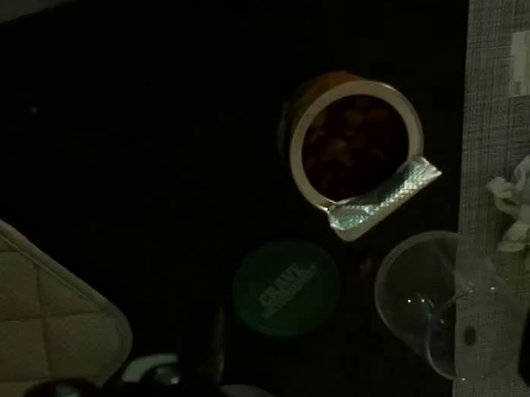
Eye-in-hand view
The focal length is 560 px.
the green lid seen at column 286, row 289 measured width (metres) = 0.09
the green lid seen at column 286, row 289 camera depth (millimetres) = 448
